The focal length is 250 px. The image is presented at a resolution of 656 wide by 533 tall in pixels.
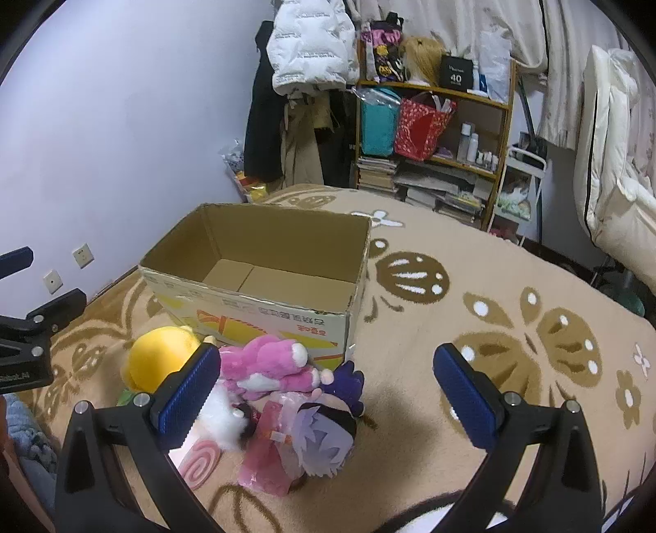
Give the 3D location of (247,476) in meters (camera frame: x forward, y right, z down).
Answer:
(0.157, -0.069, 0.176)

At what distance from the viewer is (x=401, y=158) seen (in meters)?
1.087

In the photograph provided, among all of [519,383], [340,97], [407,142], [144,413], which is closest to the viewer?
[144,413]

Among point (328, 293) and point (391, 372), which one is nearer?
point (391, 372)

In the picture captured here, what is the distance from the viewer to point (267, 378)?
0.205 m

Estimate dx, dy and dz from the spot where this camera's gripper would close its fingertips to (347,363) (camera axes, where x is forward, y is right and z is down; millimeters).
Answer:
(101, 18, 51)

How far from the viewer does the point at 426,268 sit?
385 millimetres

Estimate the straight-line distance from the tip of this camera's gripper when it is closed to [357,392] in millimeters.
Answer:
120

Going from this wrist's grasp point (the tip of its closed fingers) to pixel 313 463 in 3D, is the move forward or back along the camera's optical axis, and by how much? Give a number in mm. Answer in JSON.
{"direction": "forward", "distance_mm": 22}

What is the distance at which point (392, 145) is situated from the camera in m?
1.000

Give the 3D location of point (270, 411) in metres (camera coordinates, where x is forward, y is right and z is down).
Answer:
(0.209, -0.053, 0.131)

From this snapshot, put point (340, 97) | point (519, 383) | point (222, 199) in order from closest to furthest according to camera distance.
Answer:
point (519, 383) < point (340, 97) < point (222, 199)

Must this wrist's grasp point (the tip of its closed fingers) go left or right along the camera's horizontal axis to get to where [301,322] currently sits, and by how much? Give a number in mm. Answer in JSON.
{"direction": "left", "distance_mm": 23}

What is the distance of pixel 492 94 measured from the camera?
0.669 metres

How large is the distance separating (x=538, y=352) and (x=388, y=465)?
0.256 metres

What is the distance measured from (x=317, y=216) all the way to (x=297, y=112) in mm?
958

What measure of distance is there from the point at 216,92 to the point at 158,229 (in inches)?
29.09

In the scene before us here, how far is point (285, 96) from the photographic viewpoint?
36.45 inches

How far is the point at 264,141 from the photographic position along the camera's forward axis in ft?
3.385

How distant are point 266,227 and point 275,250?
0.127 ft

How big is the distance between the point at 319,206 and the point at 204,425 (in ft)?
1.643

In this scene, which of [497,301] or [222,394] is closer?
[222,394]

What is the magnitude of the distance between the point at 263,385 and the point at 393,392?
13.5 cm

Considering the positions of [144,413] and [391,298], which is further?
[391,298]

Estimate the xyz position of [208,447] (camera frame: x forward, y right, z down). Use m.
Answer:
(0.174, -0.110, 0.163)

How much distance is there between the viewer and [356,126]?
40.92 inches

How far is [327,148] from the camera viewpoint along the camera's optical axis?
116.3 cm
